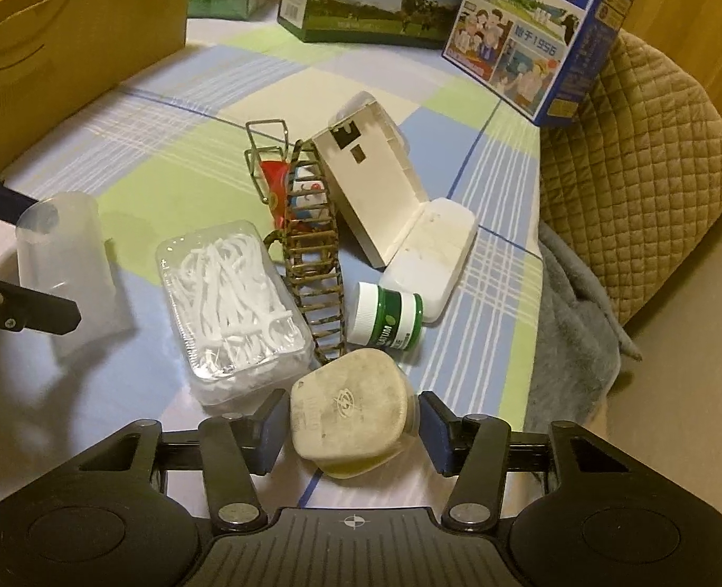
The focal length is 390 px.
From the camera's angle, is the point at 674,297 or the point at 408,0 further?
the point at 674,297

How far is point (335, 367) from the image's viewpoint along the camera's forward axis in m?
0.16

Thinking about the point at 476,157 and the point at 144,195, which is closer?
the point at 144,195

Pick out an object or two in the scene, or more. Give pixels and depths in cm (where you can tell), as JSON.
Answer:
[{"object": "green-white jar", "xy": [389, 317], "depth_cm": 19.1}, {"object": "brown paper bag", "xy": [53, 56]}, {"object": "clear floss-pick box", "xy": [233, 304]}, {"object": "woven ladder", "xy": [314, 251], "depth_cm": 20.0}, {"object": "open white case", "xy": [381, 198], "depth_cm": 25.8}, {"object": "quilted chair", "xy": [661, 161], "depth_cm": 50.1}]

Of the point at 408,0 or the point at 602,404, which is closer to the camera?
the point at 408,0

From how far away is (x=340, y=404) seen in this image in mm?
150

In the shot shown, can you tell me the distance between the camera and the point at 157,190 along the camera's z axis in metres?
0.25

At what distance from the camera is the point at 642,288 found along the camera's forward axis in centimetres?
64.2

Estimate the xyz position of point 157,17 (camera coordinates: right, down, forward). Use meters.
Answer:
(-0.237, -0.326, 0.333)

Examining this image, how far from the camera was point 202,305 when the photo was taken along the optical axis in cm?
17.5

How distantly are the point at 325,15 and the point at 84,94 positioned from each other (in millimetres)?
348

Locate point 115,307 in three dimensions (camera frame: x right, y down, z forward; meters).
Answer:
(-0.133, 0.007, 0.184)

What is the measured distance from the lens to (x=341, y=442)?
142mm

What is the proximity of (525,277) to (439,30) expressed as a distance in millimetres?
526

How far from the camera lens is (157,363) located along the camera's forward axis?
0.17m

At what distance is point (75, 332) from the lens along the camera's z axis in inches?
6.68

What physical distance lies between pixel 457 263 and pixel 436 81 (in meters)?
0.37

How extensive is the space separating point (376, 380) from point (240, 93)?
0.34 metres
